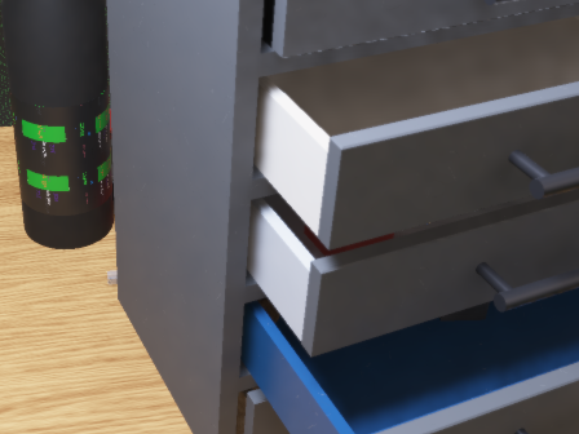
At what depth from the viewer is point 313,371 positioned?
2.144ft

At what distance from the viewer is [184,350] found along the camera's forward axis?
2.286 feet

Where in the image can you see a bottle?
(58, 88)

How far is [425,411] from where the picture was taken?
0.633m

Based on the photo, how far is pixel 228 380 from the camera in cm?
64.2

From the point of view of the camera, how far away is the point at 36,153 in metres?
0.830

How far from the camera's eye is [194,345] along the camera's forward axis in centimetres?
67.2

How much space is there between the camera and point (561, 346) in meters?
0.695

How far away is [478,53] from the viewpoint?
0.700m

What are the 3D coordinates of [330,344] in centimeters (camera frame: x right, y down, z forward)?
(2.3, 7.3, 55.2)

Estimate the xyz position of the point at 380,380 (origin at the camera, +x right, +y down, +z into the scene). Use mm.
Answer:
(61, 110, 652)
